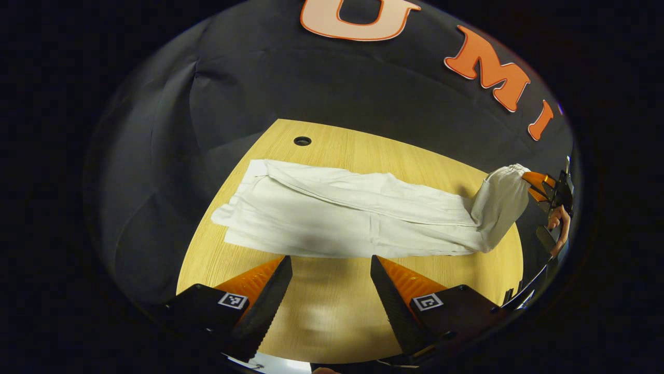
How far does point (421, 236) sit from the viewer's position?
306mm

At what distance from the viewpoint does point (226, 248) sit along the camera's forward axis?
247 mm

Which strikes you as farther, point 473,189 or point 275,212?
point 473,189

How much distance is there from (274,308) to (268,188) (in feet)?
0.983

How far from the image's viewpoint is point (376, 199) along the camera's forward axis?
13.91 inches

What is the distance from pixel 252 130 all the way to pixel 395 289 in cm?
66.4

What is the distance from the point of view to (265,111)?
20.17 inches

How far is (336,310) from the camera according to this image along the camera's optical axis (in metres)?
0.202

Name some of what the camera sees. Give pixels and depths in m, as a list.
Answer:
- white trousers (336, 213): 0.324 m

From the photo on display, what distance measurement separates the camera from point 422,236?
30.5 cm

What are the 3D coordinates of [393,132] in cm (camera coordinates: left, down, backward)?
(-22.4, -23.9, -54.2)

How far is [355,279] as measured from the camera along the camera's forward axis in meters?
0.243

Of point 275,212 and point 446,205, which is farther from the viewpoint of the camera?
point 446,205

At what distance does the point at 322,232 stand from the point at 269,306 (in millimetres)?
219

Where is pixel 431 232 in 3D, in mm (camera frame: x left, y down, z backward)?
(-222, 108, -310)

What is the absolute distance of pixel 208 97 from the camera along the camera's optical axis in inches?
13.26

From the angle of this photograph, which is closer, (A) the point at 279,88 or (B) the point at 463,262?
(B) the point at 463,262

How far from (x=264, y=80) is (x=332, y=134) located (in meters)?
0.325
